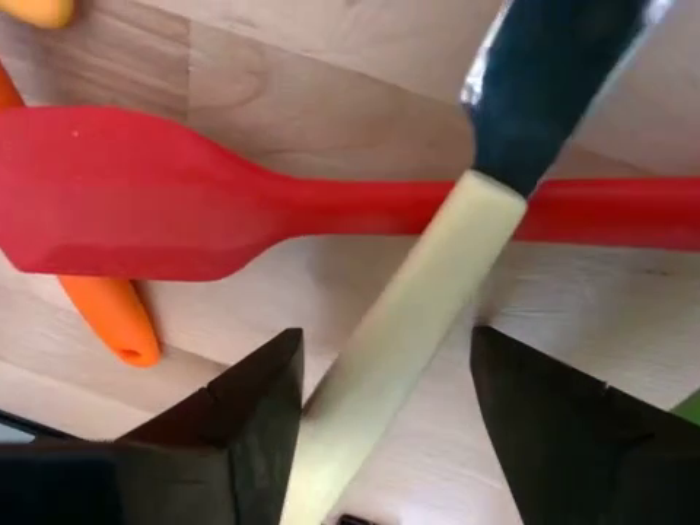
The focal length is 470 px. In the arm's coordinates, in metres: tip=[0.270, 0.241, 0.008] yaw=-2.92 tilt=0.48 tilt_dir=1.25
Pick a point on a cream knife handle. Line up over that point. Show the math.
Cream knife handle: at (365, 387)
Spot straight below the gripper: (386, 347)
Gap right in the image ≈ -0.001 m
Gap up in the image ≈ 0.014 m, after correcting for the viewing angle (in raw pixels, the point is below the landing spot)
Image right, in the arm's axes = (cos(yaw), sin(yaw)) = (cos(-2.92), sin(-2.92)) = (-0.976, -0.220)
Image up, in the arm's axes = (-sin(yaw), cos(yaw)) = (0.220, -0.976)
Move = gap right · image right + gap up · image up = -0.001 · (-0.976, -0.220) + 0.014 · (0.220, -0.976) = (0.004, -0.013) m
Target = tip + move = (0.270, 0.241) + (0.004, -0.013) = (0.274, 0.228) m
Distance to move = √(0.004² + (-0.013)²) = 0.014 m
Already lined up (within 0.02 m)? 0.014 < 0.02, so yes
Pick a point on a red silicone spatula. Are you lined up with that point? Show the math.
Red silicone spatula: at (102, 194)
Spot straight below the gripper: (386, 347)
Gap right in the image ≈ -0.055 m
Gap up in the image ≈ 0.038 m
Image right, in the arm's axes = (cos(yaw), sin(yaw)) = (cos(-2.92), sin(-2.92)) = (-0.976, -0.220)
Image up, in the arm's axes = (-sin(yaw), cos(yaw)) = (0.220, -0.976)
Move = gap right · image right + gap up · image up = -0.055 · (-0.976, -0.220) + 0.038 · (0.220, -0.976) = (0.062, -0.025) m
Target = tip + move = (0.270, 0.241) + (0.062, -0.025) = (0.332, 0.216) m
Distance to move = √(0.062² + (-0.025)²) = 0.067 m
Lined up (within 0.02 m)? 0.067 ≥ 0.02, so no
